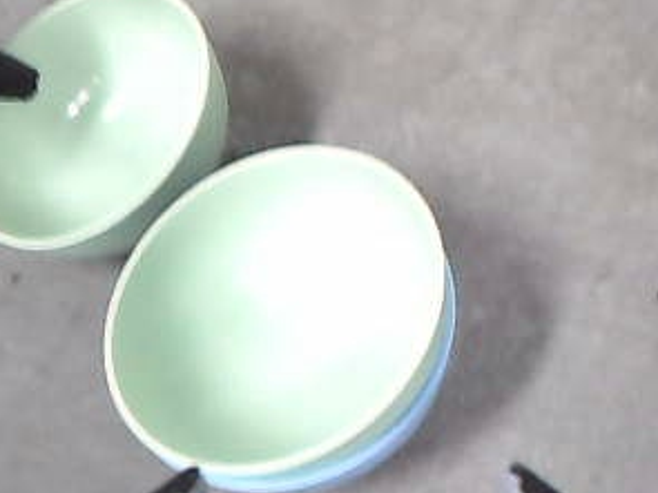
What's the camera's distance to the nested green bowl located at [275, 304]? (Unit: m) Tell me briefly.
Answer:
0.421 metres.
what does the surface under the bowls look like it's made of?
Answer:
it looks like concrete or something similar.
Point [650, 487] or point [5, 436], which one's closer? Tell me briefly.
Answer:
Going with point [650, 487].
What is the depth value of point [625, 1]? (Unit: m) Answer in a sentence.
Answer:
It's about 0.486 metres away.
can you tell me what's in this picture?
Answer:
a few bowls sit on a plain surface, with one nested inside another, and dark tips poke in at the edges of the view.
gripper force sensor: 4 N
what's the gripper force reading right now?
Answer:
it's 4 N
is point [288, 246] more distant from the lens than point [128, 112]
Answer:
No.
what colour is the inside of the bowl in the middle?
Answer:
it's a pale mint green.
